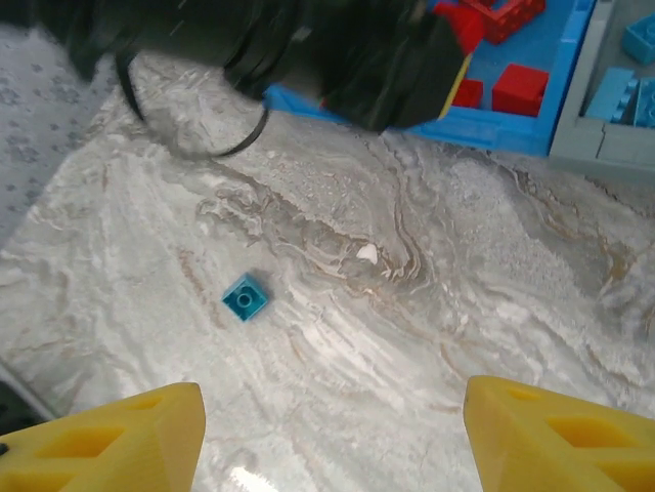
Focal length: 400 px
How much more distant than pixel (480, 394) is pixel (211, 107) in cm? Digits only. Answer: 45.5
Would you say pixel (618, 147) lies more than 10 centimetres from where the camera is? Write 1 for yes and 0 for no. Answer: 1
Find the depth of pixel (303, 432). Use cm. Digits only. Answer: 33.7
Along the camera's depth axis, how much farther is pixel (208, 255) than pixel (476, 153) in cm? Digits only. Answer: 6.4
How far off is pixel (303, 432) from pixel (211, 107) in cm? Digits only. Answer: 42.3
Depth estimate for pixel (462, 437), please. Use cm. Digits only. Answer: 29.7
